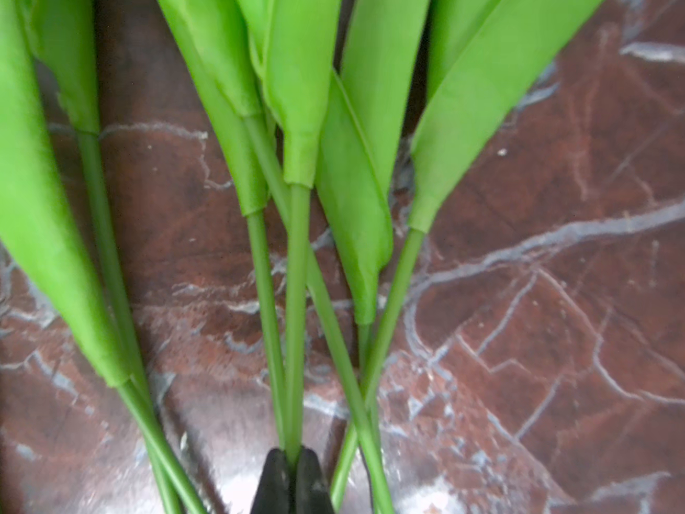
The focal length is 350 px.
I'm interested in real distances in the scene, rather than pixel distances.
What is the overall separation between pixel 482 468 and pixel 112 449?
0.13 metres

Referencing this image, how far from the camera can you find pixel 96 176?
9.2cm

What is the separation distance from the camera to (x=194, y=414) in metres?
0.11

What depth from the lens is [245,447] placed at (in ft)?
0.37

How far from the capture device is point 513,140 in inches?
4.83

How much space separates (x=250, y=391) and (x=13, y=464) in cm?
8.0

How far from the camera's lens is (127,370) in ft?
0.30

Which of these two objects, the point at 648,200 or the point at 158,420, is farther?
the point at 648,200

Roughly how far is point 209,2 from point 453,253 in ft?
0.31

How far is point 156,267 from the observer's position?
0.335 feet

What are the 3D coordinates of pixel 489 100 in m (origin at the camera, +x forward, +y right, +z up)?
(0.101, 0.037, 0.039)

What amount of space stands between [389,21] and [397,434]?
117 millimetres

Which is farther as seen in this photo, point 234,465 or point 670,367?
point 670,367

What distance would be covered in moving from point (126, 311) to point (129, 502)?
2.46 inches

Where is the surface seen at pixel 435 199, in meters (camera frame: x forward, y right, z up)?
(0.105, 0.025, 0.015)

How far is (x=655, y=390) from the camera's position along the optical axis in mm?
143

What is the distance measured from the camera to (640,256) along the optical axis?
136mm

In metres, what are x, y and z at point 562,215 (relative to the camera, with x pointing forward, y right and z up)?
(0.129, 0.070, 0.012)

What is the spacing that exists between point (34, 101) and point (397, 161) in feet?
0.31

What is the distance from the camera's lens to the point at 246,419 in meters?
0.11

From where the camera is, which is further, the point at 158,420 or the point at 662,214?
the point at 662,214
